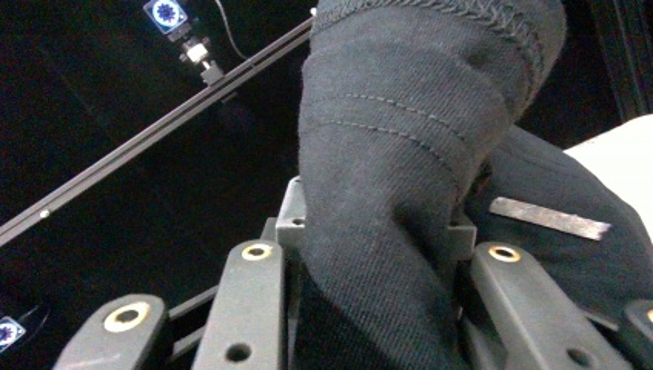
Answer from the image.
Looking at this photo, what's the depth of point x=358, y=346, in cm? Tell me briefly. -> The scene depth at point x=358, y=346 is 6.4 cm.
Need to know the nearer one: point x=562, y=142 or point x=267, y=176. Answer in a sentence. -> Weighing point x=562, y=142 against point x=267, y=176 for camera distance, the nearer is point x=267, y=176.
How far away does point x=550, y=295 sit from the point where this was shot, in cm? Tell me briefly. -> Looking through the camera, point x=550, y=295 is about 6.3 cm away.
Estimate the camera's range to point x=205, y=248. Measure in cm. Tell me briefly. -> The camera is separated from point x=205, y=248 by 101.8 cm.
